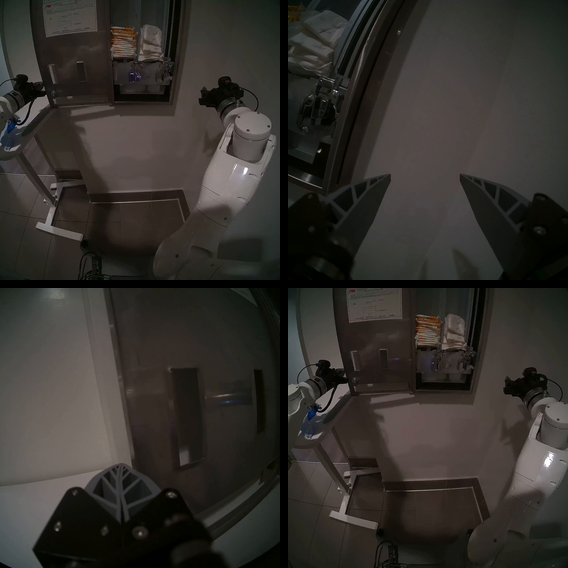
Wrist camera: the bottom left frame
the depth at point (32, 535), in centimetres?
Around 17.8 centimetres.
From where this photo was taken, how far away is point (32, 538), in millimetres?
Point (32, 538) sits about 174 millimetres away.
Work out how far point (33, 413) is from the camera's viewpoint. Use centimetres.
It's roughly 35.3 centimetres from the lens.
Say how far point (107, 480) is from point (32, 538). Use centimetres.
Around 23.6 centimetres, point to point.
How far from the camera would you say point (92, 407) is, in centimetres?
That's 40.2 centimetres.
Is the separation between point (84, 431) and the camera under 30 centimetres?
no
